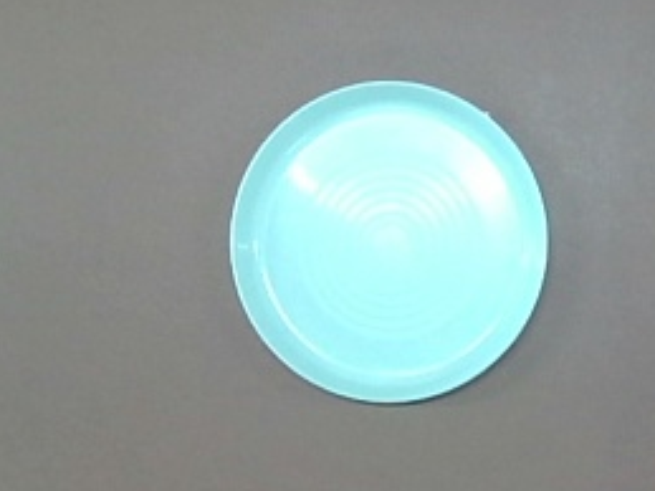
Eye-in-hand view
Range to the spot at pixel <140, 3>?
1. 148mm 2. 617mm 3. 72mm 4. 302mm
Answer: 2
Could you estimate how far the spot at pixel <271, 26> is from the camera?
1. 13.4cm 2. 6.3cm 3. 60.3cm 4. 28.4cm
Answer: 3
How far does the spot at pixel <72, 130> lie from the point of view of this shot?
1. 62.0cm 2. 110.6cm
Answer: 1
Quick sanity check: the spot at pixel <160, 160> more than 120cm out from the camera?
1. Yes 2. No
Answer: 2
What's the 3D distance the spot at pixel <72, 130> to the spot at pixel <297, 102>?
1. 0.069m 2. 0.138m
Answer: 2
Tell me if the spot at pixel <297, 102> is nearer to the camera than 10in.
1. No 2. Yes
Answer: 1
